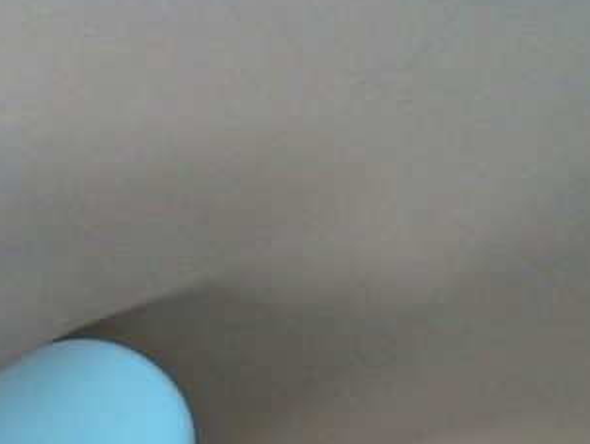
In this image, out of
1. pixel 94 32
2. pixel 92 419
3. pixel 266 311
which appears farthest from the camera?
pixel 266 311

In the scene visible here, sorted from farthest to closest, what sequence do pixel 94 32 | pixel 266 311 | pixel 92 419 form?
1. pixel 266 311
2. pixel 94 32
3. pixel 92 419

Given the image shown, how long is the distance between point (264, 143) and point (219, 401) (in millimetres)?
73

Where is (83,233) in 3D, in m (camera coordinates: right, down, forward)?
(-0.055, 0.003, 0.194)

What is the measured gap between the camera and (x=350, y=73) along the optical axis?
0.621 ft

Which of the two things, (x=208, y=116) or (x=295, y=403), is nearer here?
(x=208, y=116)

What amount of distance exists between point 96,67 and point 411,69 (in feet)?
0.25

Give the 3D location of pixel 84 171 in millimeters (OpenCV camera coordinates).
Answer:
(-53, -13, 190)

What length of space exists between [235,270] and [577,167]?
8.9 centimetres

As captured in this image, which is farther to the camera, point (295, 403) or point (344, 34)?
point (295, 403)

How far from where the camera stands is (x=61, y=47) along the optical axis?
18.3cm

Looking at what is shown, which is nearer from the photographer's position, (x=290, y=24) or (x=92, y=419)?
(x=92, y=419)

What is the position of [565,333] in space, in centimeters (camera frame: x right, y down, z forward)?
(7.2, 3.0, 20.9)

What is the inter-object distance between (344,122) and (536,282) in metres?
0.07

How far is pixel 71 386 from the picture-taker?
165 millimetres

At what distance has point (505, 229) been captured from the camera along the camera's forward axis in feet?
0.66

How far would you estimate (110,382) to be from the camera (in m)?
0.18

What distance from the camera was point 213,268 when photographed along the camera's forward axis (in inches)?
7.81

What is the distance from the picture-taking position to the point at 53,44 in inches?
7.19

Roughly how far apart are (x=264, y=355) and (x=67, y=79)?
8.8 cm

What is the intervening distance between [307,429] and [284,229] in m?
0.06

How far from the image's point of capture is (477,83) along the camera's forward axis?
19.2 centimetres

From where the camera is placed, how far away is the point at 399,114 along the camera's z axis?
0.631ft
